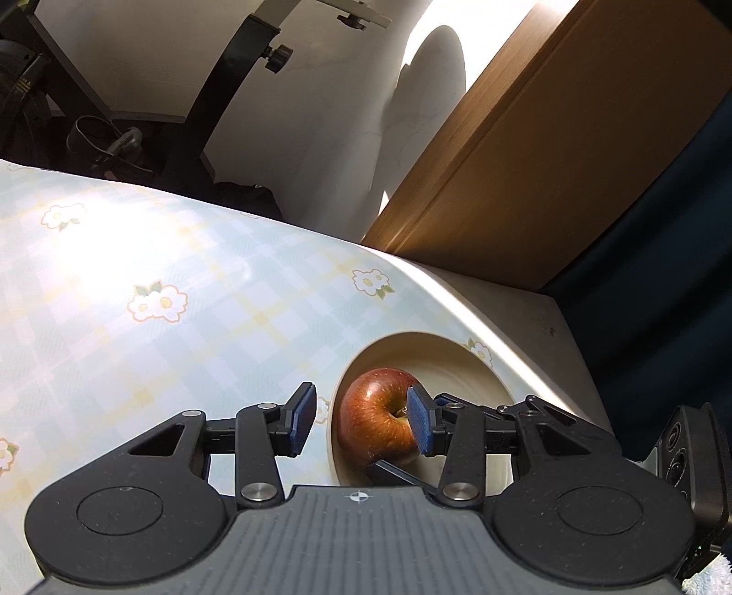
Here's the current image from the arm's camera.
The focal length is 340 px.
Of pixel (105, 446) and pixel (368, 209), which one is farther from the camera?
Answer:
Pixel (368, 209) is deeper.
What is the distance between the camera and pixel (554, 89)?
Answer:
Somewhere near 26.5cm.
Distance of pixel (125, 412) from the lens?
Answer:
It's about 15.0cm away.
